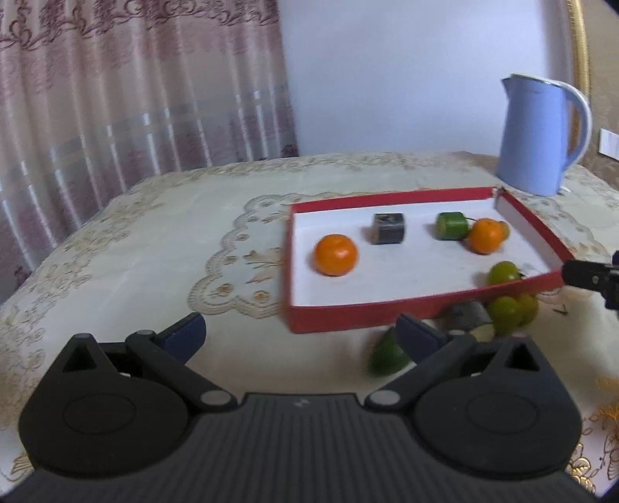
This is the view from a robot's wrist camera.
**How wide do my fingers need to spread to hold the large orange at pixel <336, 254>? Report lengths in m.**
0.042 m

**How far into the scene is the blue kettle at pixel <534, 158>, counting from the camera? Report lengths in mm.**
387 mm

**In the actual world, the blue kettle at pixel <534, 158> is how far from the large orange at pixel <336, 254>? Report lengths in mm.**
448 mm

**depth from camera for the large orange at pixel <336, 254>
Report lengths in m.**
0.274 m

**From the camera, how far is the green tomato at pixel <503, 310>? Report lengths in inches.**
7.3 in

